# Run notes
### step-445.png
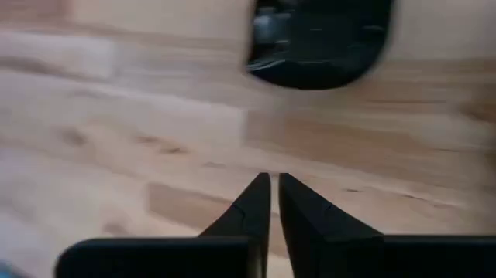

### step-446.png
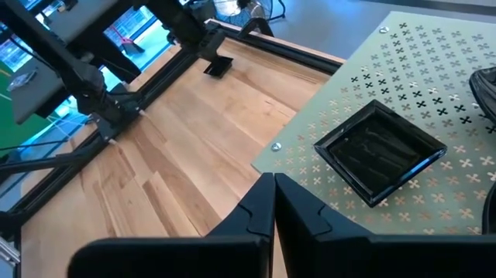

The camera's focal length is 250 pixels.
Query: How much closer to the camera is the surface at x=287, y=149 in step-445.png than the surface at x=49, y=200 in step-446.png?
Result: 42.6cm
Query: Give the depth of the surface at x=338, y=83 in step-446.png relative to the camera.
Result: approx. 25.4cm
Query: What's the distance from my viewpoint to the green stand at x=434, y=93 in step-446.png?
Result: approx. 20.5cm
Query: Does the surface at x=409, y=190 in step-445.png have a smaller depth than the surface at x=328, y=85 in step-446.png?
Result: yep
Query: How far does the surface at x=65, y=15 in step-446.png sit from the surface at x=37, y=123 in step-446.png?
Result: approx. 237.0cm
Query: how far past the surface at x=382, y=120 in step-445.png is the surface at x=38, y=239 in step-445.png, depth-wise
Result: approx. 18.3cm
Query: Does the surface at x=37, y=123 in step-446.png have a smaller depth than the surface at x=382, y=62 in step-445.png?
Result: nope
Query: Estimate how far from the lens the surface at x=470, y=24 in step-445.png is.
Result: approx. 15.4cm
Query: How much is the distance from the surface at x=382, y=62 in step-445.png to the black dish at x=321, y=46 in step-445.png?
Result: approx. 4.7cm
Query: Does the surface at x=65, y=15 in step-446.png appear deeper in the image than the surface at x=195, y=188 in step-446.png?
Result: yep
